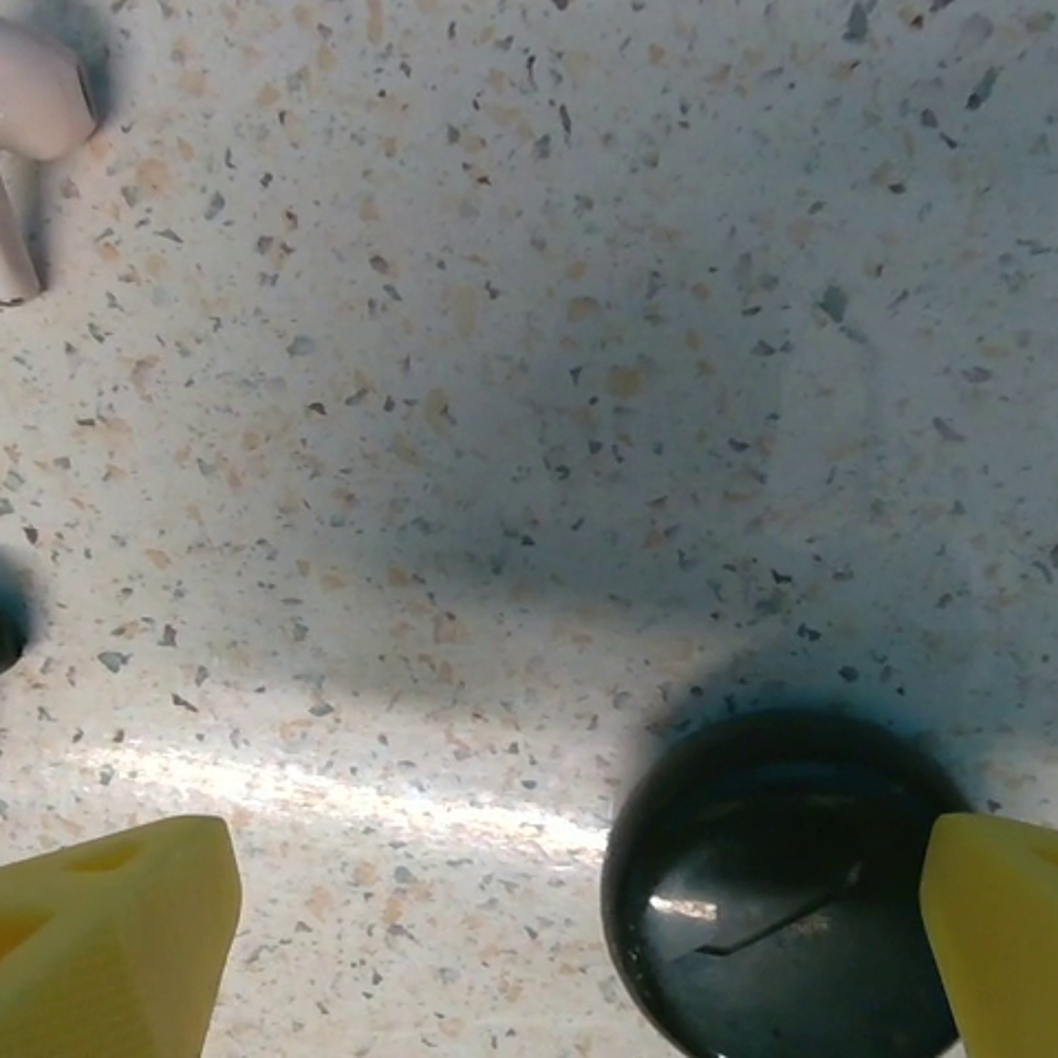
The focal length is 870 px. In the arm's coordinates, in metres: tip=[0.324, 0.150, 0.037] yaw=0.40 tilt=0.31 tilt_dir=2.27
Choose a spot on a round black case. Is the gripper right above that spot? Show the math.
Round black case: pixel (783, 913)
Spot straight below the gripper: (594, 756)
Offset right in the picture ≈ 0.024 m
Offset up in the picture ≈ -0.012 m
Picture right, in the arm's axes = (cos(yaw), sin(yaw)) = (cos(0.40), sin(0.40)) = (0.921, 0.389)
Picture up, in the arm's axes = (-sin(yaw), cos(yaw)) = (-0.389, 0.921)
Move = offset right × picture right + offset up × picture up = 0.024 × (0.921, 0.389) + (-0.012) × (-0.389, 0.921) = (0.027, -0.002) m
New position = tip + move = (0.324, 0.150) + (0.027, -0.002) = (0.351, 0.148) m
Length of the move = √(0.027² + (-0.002)²) = 0.027 m
Lined up (within 0.02 m)? 0.027 ≥ 0.02, so no
